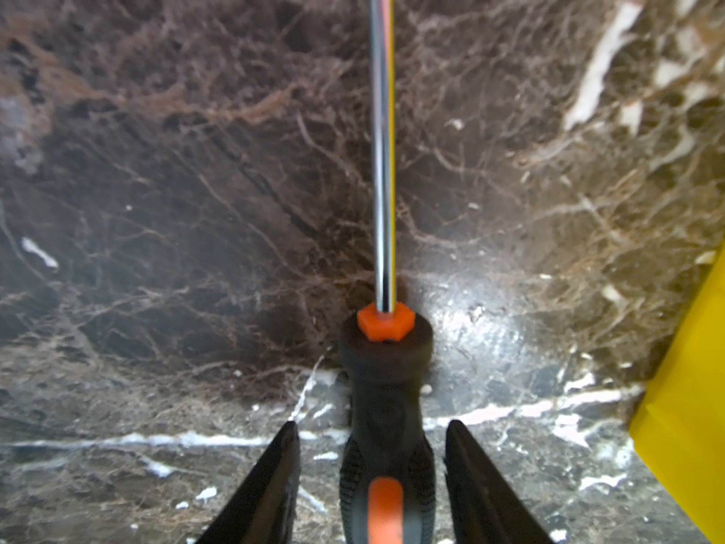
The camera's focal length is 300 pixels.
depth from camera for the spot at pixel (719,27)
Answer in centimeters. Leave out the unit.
7

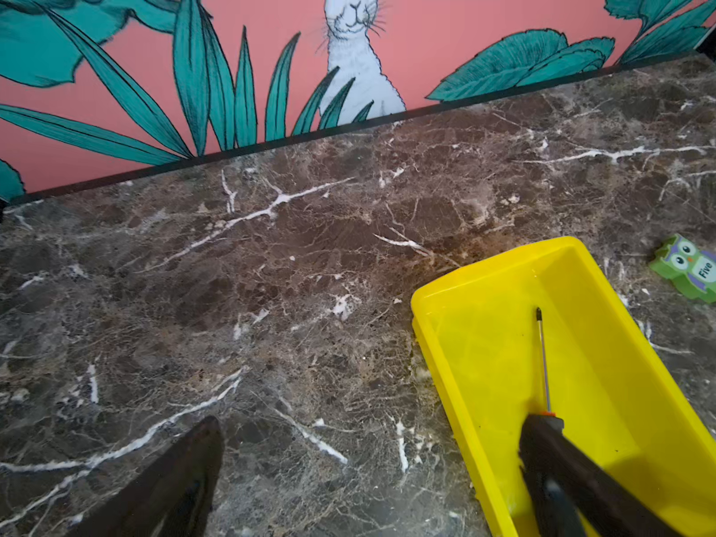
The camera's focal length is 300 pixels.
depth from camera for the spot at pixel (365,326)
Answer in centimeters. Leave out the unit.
33

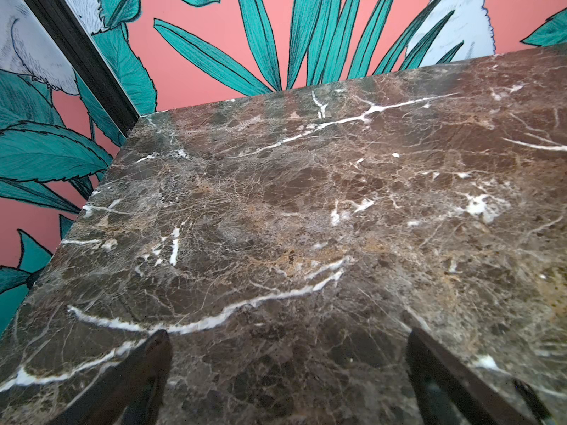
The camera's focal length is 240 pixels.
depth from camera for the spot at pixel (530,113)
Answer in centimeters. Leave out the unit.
24

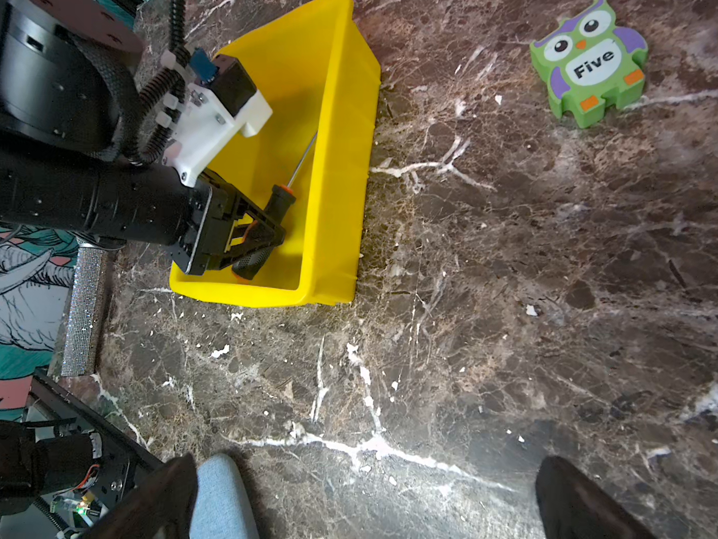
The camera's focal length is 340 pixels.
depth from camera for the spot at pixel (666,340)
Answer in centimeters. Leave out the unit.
19

